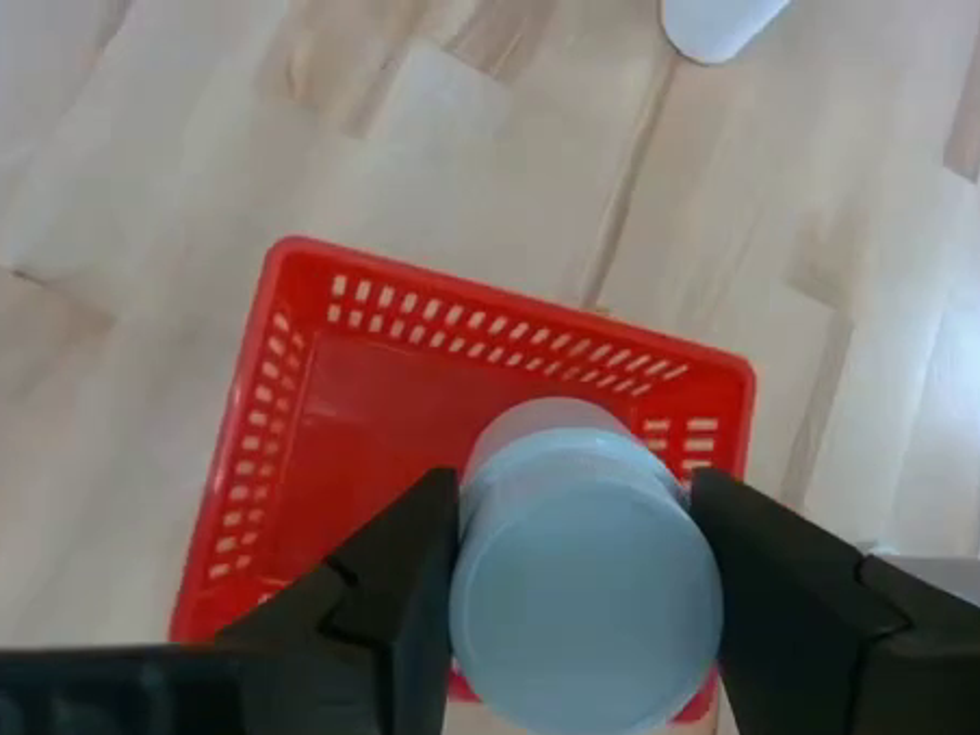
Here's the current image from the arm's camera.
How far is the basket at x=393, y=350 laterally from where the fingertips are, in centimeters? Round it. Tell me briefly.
It's 6 cm left.
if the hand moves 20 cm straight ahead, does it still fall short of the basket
no
